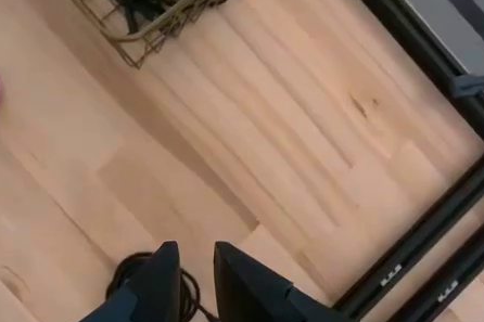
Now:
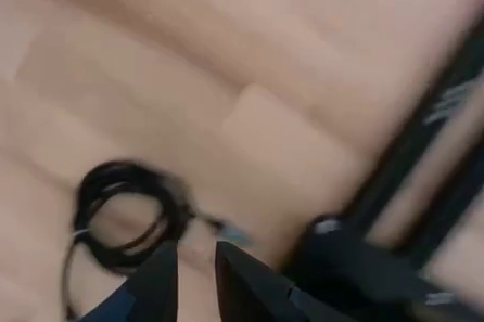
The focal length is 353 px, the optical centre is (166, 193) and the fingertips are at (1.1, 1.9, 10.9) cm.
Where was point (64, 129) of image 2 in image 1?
[120, 219]
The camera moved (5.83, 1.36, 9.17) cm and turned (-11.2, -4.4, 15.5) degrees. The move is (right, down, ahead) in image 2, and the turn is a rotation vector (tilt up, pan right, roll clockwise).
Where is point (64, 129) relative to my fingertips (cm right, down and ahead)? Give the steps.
In image 1: (120, 219)
Lens distortion: small
With the camera's turn undone = (120, 219) rotated by (11.2, 4.4, -15.5) degrees = (146, 158)
Parallax in x = 146 - 64 = 82 px
Pixels from centre = 146 - 166 = -20 px
Depth = (focal length · move right - pixels from centre · move ahead) / parallax = (353 · 5.83 - (-20) · 9.17) / 82 = (2057.99 - (-183.4)) / 82 = 2241.39 / 82 = 27.3 cm
Right of the camera = (x - centre x) · depth / focal length = (64 - 166) · 27.3 / 353 = -7.9 cm
Down from the camera = (y - centre y) · depth / focal length = (129 - 193) · 27.3 / 353 = -4.9 cm
From the fingertips = (right, down, depth) - fingertips = (-7.9, -4.9, 27.3) - (1.1, 1.9, 10.9) = (-9.0, -6.8, 16.4) cm
Between the fingers? no
